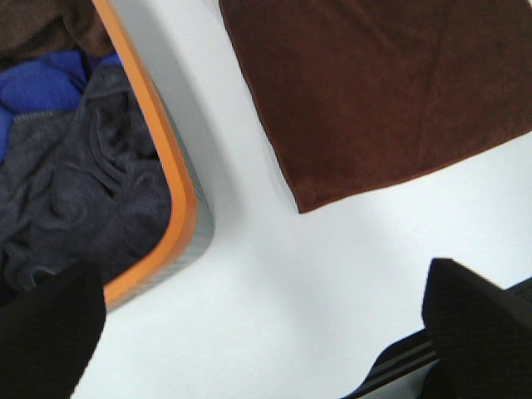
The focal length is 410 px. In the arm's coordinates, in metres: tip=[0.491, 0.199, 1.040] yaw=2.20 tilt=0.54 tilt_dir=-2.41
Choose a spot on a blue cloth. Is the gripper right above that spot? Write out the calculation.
Blue cloth: at (46, 83)
Where the gripper would land: (276, 264)
Error right in the picture ≈ -0.224 m
Error up in the picture ≈ 0.174 m
Picture right, in the arm's axes = (cos(yaw), sin(yaw)) = (cos(2.20), sin(2.20)) = (-0.589, 0.808)
Picture up, in the arm's axes = (-sin(yaw), cos(yaw)) = (-0.808, -0.589)
Move = error right × picture right + error up × picture up = -0.224 × (-0.589, 0.808) + 0.174 × (-0.808, -0.589) = (-0.009, -0.283) m
New position = tip + move = (0.491, 0.199) + (-0.009, -0.283) = (0.482, -0.084) m
Length of the move = √((-0.009)² + (-0.283)²) = 0.283 m
Lined up (within 0.02 m)? 0.283 ≥ 0.02, so no
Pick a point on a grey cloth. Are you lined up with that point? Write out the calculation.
Grey cloth: at (86, 194)
Where the gripper would land: (276, 264)
Error right in the picture ≈ -0.160 m
Error up in the picture ≈ 0.059 m
Picture right, in the arm's axes = (cos(yaw), sin(yaw)) = (cos(2.20), sin(2.20)) = (-0.589, 0.808)
Picture up, in the arm's axes = (-sin(yaw), cos(yaw)) = (-0.808, -0.589)
Move = error right × picture right + error up × picture up = -0.160 × (-0.589, 0.808) + 0.059 × (-0.808, -0.589) = (0.047, -0.164) m
New position = tip + move = (0.491, 0.199) + (0.047, -0.164) = (0.538, 0.035) m
Length of the move = √(0.047² + (-0.164)²) = 0.171 m
Lined up (within 0.02 m)? 0.171 ≥ 0.02, so no
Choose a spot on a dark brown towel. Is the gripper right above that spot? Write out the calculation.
Dark brown towel: at (376, 93)
Where the gripper would land: (276, 264)
Error right in the picture ≈ 0.113 m
Error up in the picture ≈ 0.192 m
Picture right, in the arm's axes = (cos(yaw), sin(yaw)) = (cos(2.20), sin(2.20)) = (-0.589, 0.808)
Picture up, in the arm's axes = (-sin(yaw), cos(yaw)) = (-0.808, -0.589)
Move = error right × picture right + error up × picture up = 0.113 × (-0.589, 0.808) + 0.192 × (-0.808, -0.589) = (-0.222, -0.022) m
New position = tip + move = (0.491, 0.199) + (-0.222, -0.022) = (0.269, 0.177) m
Length of the move = √((-0.222)² + (-0.022)²) = 0.223 m
Lined up (within 0.02 m)? 0.223 ≥ 0.02, so no
